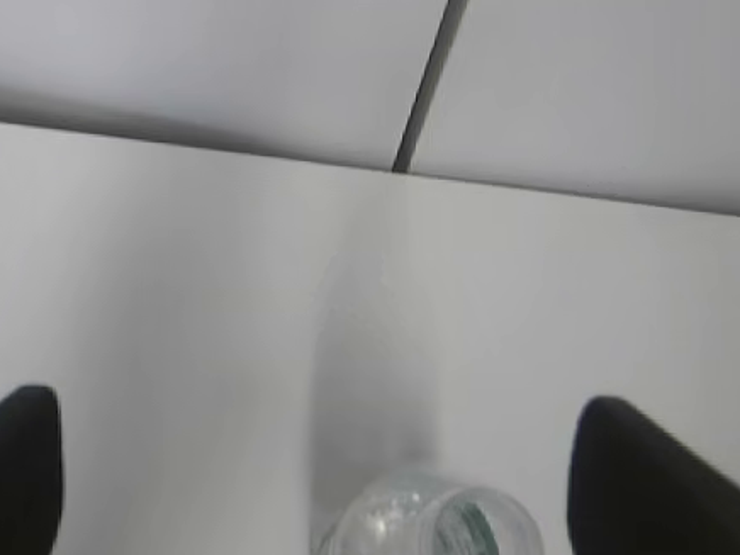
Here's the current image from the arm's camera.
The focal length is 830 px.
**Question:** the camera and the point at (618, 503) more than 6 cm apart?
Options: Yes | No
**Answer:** Yes

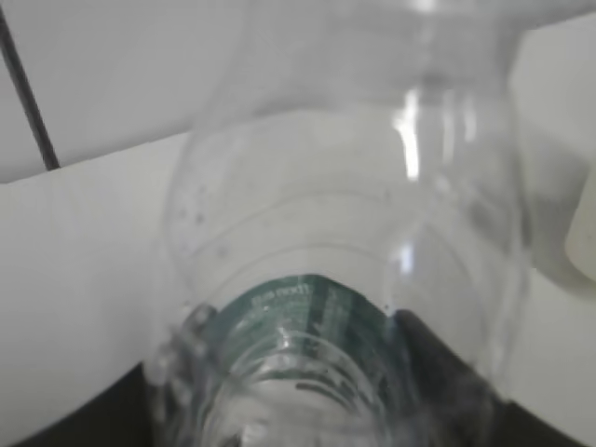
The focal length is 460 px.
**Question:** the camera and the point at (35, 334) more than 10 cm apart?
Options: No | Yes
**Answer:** Yes

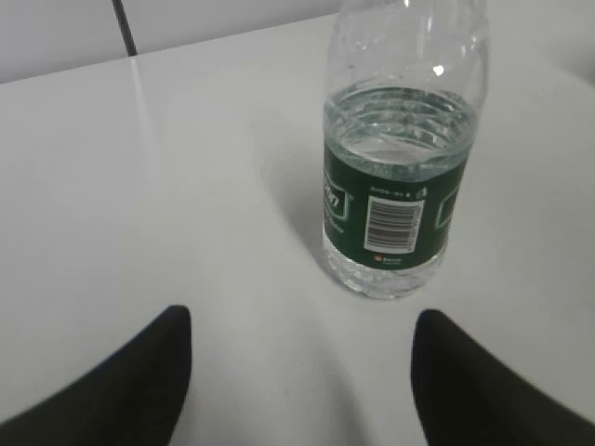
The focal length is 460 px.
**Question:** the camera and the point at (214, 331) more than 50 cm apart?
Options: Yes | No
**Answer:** No

